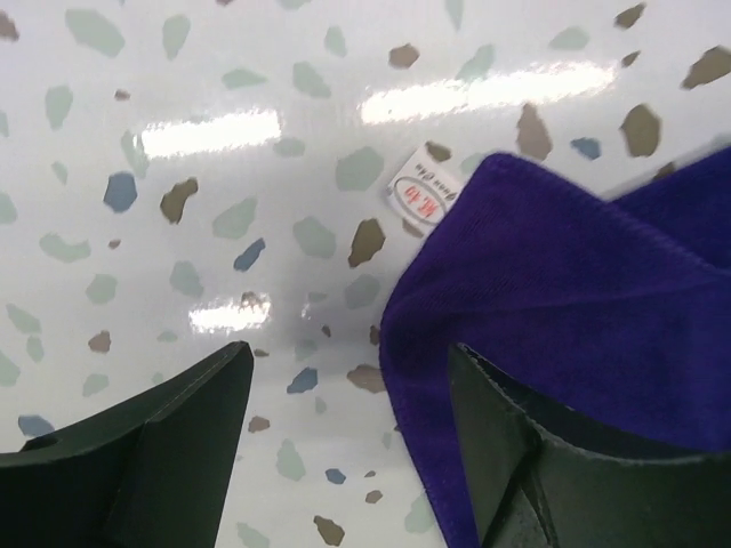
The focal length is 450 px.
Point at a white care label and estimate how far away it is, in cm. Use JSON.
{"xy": [423, 191], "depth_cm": 16.9}
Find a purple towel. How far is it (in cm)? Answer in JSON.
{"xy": [595, 299], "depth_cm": 17.5}
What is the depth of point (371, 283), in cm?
17.8
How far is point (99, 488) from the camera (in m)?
0.06
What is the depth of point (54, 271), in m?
0.18
